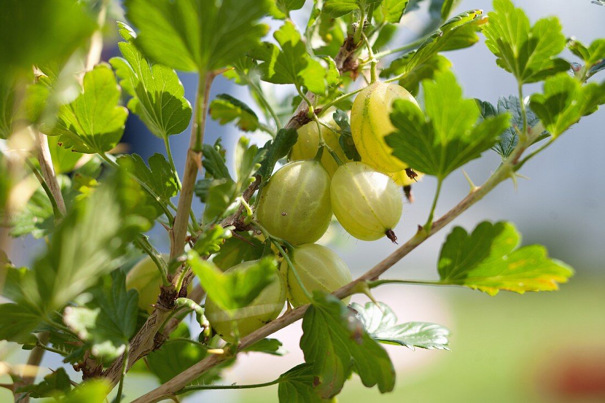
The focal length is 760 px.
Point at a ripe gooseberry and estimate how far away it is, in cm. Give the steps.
Pixel: (376, 125)
Opposite edges: (376, 168), (377, 81)
Size in pixels = √((377 - 376)² + (168 - 81)²) = 87 px
Real size ≈ 2.3 cm
Distance = focal length × real size / size in pixels = 760 × 2.3 / 87 = 20.1 cm
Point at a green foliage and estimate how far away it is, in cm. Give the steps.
Pixel: (498, 261)
Opposite edges: (441, 252), (572, 274)
Size in pixels = √((572 - 441)² + (274 - 252)²) = 133 px
Real size ≈ 3.0 cm
Distance = focal length × real size / size in pixels = 760 × 3.0 / 133 = 17.1 cm
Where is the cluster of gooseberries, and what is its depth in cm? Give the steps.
Pixel: (317, 206)
Opposite edges: (235, 341), (400, 86)
Size in pixels = √((400 - 235)² + (341 - 86)²) = 304 px
Real size ≈ 8.0 cm
Distance = focal length × real size / size in pixels = 760 × 8.0 / 304 = 20.0 cm
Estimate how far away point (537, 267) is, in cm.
17.0
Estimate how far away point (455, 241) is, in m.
0.175
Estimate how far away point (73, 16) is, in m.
0.124
